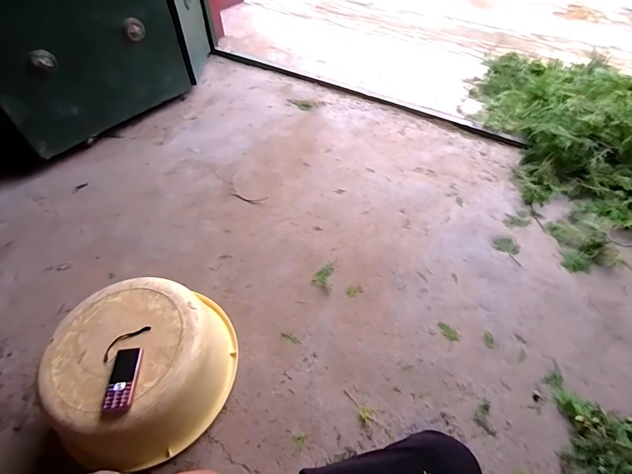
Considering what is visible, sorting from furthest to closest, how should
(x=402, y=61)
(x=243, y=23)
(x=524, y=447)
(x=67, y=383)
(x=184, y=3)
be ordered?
(x=243, y=23) > (x=402, y=61) > (x=184, y=3) > (x=524, y=447) > (x=67, y=383)

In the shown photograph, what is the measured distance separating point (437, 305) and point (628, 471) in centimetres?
50.7

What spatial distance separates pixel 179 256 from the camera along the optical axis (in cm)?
113.8

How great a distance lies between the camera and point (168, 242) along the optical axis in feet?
3.888

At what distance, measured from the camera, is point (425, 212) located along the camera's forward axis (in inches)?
46.54

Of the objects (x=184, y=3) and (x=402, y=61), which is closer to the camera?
(x=184, y=3)

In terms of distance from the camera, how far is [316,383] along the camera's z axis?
0.883m

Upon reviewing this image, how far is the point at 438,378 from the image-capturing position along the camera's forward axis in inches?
34.93

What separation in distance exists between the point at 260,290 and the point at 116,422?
18.85 inches

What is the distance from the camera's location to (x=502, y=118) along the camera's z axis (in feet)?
4.663

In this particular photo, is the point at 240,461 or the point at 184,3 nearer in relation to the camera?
the point at 240,461

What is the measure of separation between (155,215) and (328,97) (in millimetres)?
926

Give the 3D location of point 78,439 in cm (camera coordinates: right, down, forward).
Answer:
(-46.7, 39.9, 68.3)

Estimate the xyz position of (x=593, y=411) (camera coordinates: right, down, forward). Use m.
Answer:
(0.666, 0.420, 0.834)

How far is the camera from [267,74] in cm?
174.9

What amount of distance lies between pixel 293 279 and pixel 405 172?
622 millimetres

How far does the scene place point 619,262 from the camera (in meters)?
1.083

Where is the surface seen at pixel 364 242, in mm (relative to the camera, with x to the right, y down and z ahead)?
(162, 17, 1154)

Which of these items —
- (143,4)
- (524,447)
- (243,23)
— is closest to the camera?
(524,447)

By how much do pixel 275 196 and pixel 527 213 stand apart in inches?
35.35

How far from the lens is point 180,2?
1448mm

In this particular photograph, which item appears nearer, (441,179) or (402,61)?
(441,179)

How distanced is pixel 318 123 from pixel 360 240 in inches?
24.77
